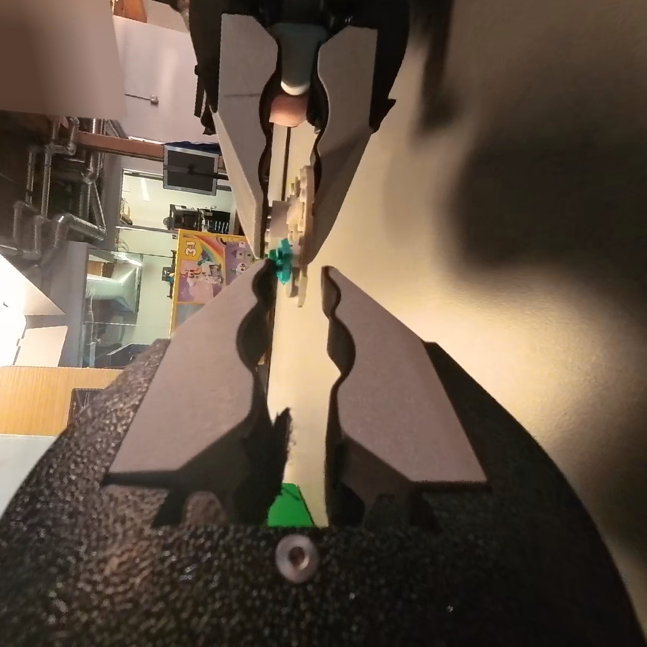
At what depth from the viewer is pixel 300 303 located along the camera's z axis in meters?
0.160

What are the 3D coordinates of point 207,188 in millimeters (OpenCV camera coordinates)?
(-707, -821, 2087)

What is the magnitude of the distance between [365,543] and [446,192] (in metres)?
0.145

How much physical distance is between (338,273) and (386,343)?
0.120ft

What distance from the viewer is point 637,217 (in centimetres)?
9.1

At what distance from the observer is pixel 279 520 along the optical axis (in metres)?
0.278

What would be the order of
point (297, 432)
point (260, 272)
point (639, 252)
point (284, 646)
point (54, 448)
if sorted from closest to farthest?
point (284, 646) → point (54, 448) → point (639, 252) → point (260, 272) → point (297, 432)

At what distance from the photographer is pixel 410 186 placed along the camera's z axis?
188 mm

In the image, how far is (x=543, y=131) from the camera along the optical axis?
11.5 centimetres

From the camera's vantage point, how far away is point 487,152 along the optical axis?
13.7cm

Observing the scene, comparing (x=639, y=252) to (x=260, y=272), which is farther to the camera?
(x=260, y=272)

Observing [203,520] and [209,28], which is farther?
[209,28]

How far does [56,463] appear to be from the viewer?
0.206 feet

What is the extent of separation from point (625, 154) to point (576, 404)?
0.064 metres

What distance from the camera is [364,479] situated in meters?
0.072

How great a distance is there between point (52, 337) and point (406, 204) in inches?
28.96

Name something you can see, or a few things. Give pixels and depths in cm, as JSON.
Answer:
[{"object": "yellow lego box", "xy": [207, 271], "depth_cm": 51.6}, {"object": "tan assembly", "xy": [301, 210], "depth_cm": 14.2}]

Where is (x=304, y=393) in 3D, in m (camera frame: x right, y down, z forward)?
(-0.019, 0.063, 0.340)
